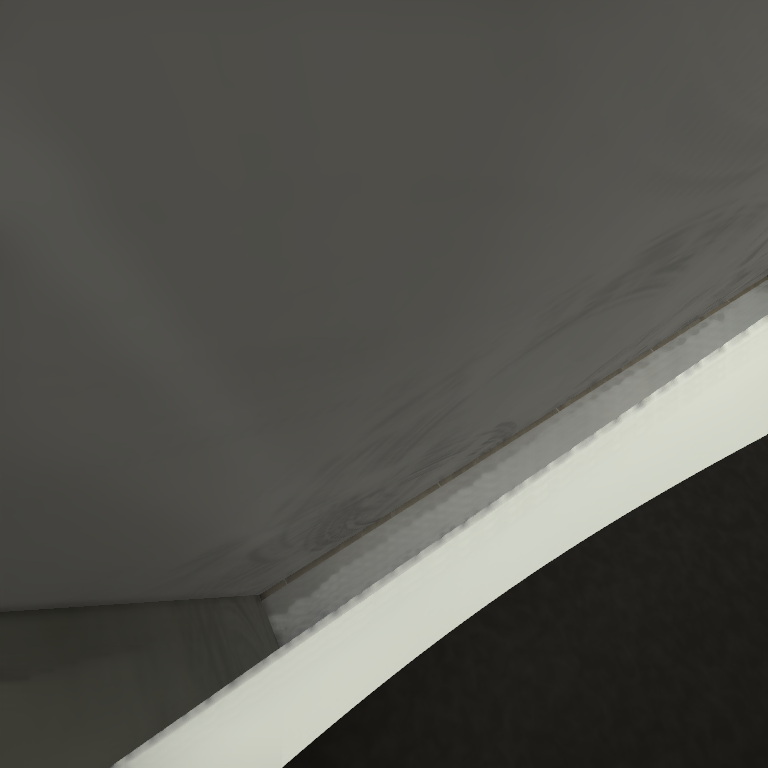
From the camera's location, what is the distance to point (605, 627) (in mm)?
1152

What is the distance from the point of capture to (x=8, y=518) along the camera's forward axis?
24.0cm

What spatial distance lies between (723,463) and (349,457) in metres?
1.669

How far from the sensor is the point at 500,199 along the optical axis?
0.832 feet

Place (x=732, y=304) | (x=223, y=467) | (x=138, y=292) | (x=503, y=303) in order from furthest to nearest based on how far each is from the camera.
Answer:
(x=732, y=304)
(x=503, y=303)
(x=223, y=467)
(x=138, y=292)

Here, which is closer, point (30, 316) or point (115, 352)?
point (30, 316)

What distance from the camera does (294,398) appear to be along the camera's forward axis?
316 millimetres

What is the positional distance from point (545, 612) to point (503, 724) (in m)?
0.322

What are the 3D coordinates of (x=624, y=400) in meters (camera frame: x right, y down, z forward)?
(1.016, 0.070, 1.543)

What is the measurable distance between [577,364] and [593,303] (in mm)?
415

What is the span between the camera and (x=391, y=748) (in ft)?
3.261

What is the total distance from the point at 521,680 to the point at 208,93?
1441 millimetres

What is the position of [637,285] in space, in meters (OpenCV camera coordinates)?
(0.447, -0.174, 0.643)

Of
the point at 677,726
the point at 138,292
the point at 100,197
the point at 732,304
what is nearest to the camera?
the point at 100,197

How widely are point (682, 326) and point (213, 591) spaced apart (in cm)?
205.9

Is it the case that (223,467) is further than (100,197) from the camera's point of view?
Yes

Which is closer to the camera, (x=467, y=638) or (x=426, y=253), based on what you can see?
(x=426, y=253)

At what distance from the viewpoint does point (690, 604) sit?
1.194 metres

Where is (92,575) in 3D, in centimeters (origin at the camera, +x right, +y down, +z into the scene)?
(-30.2, 19.8, 37.8)

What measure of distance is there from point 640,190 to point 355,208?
0.328 metres

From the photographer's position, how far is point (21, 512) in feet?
0.795

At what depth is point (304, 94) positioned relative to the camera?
0.140m

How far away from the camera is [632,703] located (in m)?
1.063
